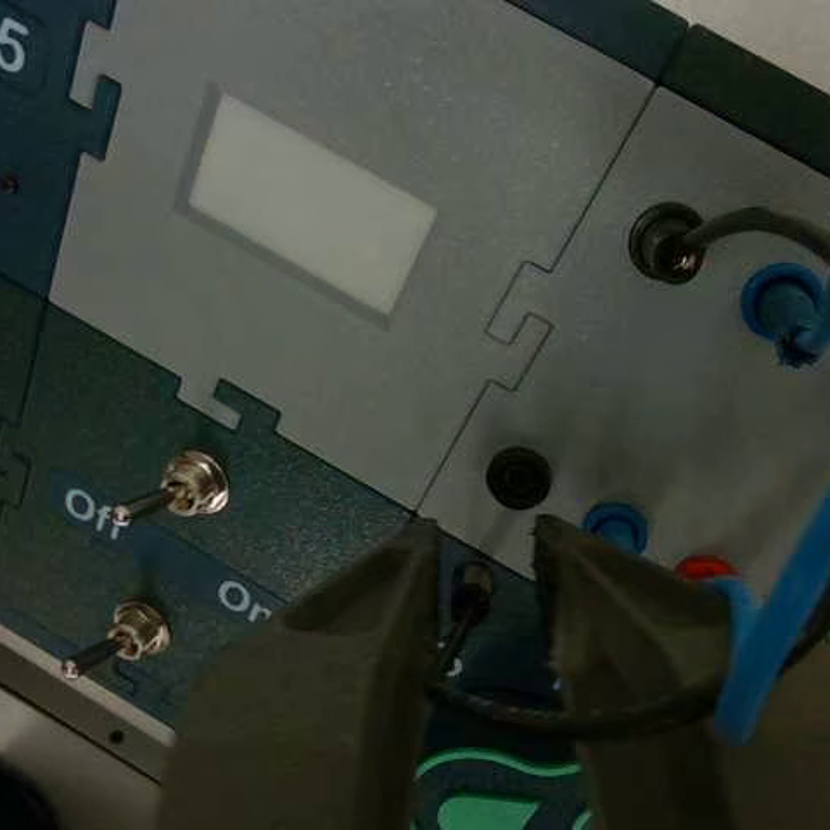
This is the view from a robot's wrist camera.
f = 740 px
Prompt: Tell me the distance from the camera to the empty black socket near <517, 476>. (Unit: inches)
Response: 6.1 inches

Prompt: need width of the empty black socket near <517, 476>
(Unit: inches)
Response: 0.6 inches

